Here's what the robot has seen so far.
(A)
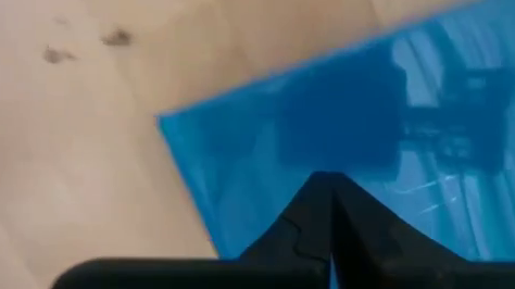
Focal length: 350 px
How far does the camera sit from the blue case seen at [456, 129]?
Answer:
11.3 centimeters
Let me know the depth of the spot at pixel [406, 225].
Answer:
6.9 centimeters
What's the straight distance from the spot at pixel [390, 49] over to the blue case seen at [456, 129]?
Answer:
3.5 centimeters
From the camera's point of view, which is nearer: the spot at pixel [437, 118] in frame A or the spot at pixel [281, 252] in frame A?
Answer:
the spot at pixel [281, 252] in frame A
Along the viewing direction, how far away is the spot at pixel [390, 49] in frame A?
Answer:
11.3 centimeters
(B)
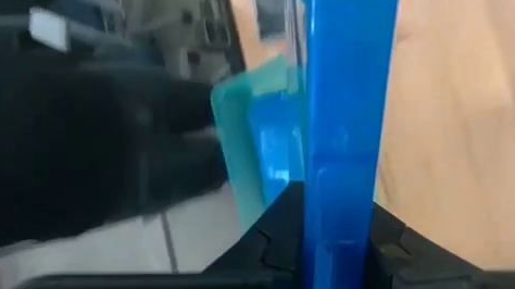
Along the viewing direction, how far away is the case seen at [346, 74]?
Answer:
5.6 centimeters
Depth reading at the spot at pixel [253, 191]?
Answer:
51.2 centimeters
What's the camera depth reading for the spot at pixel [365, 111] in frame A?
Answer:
11.8 centimeters
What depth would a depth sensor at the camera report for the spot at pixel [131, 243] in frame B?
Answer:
239.1 centimeters
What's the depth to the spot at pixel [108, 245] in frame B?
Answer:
261.5 centimeters
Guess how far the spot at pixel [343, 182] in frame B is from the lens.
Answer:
6.2 centimeters
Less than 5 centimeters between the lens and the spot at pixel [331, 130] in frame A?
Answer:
nope
